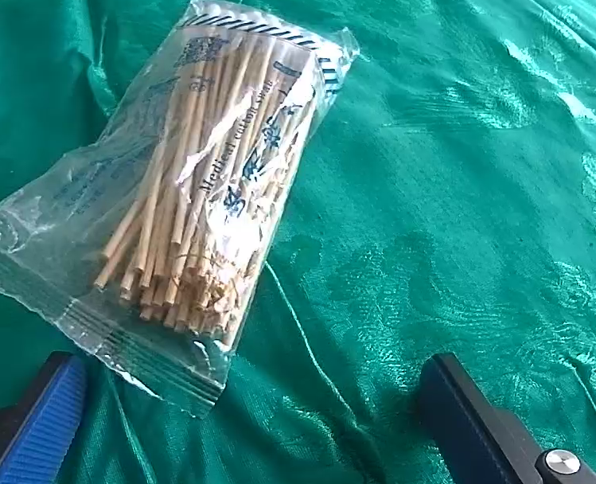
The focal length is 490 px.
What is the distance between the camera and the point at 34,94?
17.4cm

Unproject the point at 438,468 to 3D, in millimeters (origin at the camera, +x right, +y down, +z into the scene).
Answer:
(35, 54, 107)

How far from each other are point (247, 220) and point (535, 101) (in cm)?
14.9

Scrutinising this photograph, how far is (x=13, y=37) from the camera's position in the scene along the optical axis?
20.0cm

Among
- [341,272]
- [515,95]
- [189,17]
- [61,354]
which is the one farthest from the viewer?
[515,95]

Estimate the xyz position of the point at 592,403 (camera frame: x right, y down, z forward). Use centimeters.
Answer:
(8.5, 4.6, 11.7)

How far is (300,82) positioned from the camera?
14.7 centimetres

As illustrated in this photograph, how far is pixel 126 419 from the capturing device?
10.8 centimetres

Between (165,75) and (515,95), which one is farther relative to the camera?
(515,95)

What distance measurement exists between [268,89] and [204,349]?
78mm

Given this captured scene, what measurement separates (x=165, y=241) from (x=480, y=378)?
0.290ft

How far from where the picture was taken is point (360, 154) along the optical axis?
16.6cm

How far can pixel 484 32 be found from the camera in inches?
8.74

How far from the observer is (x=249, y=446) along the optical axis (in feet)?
0.355

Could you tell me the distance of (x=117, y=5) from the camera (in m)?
0.215

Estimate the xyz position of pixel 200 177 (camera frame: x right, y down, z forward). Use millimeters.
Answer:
(-24, -16, 120)

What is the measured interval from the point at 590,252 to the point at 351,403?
0.101 m

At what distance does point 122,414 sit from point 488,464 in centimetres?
8.2

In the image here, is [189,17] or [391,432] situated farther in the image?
[189,17]

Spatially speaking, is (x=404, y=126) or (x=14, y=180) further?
(x=404, y=126)

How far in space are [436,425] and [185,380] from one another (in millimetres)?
58

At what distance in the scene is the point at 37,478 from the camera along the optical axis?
0.077 meters

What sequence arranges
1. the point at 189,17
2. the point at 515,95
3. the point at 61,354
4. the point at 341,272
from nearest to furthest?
the point at 61,354, the point at 341,272, the point at 189,17, the point at 515,95
